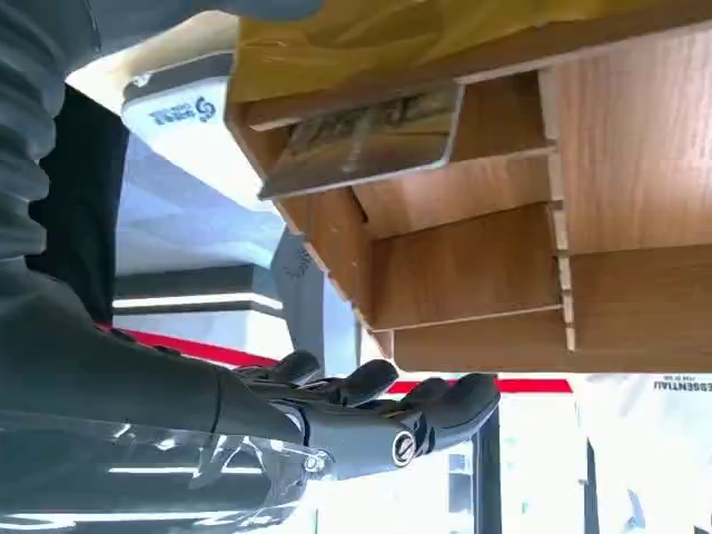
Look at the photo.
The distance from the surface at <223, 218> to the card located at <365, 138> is 250.7 cm.
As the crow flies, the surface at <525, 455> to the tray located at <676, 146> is 339.7 cm.
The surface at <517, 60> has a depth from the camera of 12.7 cm.
